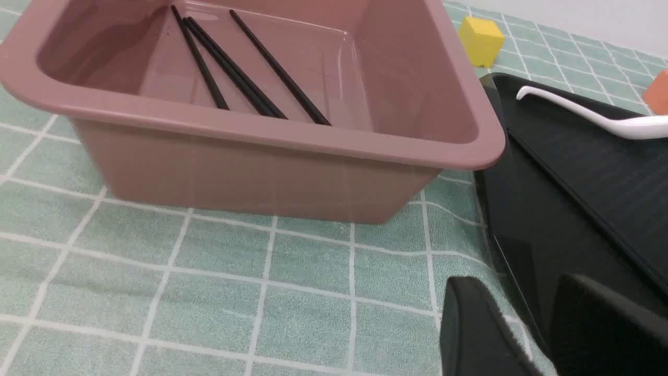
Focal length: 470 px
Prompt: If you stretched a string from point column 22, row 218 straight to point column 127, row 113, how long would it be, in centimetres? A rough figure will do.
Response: Looks like 10 centimetres.

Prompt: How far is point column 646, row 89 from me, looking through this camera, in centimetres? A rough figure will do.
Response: Estimated at 55 centimetres.

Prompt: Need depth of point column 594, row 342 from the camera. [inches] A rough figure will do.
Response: Point column 594, row 342 sits about 4 inches away.

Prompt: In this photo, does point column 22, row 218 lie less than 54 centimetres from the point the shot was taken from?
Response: yes

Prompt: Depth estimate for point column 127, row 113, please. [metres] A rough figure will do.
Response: Looks like 0.18 metres.

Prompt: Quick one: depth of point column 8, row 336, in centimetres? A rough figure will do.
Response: Close to 19 centimetres.

